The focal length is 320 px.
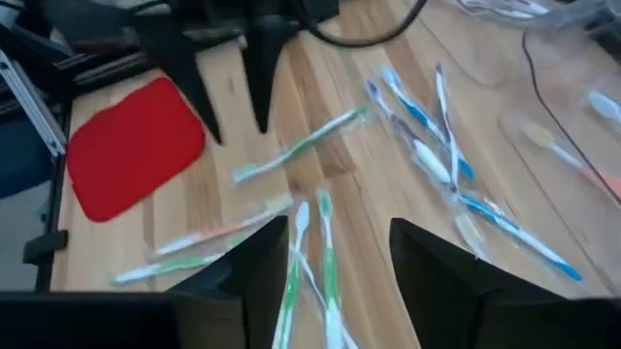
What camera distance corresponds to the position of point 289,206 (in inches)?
14.32

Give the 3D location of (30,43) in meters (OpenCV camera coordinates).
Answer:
(-0.408, -0.194, 0.456)

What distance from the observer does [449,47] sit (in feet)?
1.353

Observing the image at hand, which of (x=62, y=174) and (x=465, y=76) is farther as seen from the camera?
(x=62, y=174)

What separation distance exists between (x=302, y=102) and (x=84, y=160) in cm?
33.2

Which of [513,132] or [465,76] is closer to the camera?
[513,132]

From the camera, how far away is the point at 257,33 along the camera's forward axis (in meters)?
0.226

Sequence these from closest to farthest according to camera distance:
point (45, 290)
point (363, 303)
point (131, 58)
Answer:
point (363, 303) < point (45, 290) < point (131, 58)

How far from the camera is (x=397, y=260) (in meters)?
0.098

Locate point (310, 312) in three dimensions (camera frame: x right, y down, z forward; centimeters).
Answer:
(0.0, 13.6, 31.1)

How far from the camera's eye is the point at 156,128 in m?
0.456

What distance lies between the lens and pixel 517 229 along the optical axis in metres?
0.299

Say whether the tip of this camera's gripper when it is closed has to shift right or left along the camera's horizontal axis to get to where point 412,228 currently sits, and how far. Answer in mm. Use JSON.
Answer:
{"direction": "right", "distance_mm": 21}

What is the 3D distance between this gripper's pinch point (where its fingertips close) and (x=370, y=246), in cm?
23.0

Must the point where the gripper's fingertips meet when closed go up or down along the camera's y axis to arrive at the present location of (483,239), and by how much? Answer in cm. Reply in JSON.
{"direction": "down", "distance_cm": 4.4}

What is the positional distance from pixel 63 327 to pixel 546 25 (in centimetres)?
52.7

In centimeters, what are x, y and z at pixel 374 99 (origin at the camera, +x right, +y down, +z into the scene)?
(8.1, -9.8, 40.2)

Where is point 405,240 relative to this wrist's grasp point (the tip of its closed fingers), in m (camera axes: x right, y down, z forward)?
(0.017, 0.000, -0.018)

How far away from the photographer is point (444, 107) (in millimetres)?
371

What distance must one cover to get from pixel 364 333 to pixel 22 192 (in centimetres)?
117.5

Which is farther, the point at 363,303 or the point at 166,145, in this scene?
the point at 166,145

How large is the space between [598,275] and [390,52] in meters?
0.333

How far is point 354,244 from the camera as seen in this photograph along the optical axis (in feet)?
1.084

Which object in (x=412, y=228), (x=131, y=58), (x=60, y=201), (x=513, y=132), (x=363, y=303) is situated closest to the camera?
(x=412, y=228)

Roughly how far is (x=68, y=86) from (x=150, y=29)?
441mm

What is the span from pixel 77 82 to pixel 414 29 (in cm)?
54.1

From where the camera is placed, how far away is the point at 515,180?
0.324 m
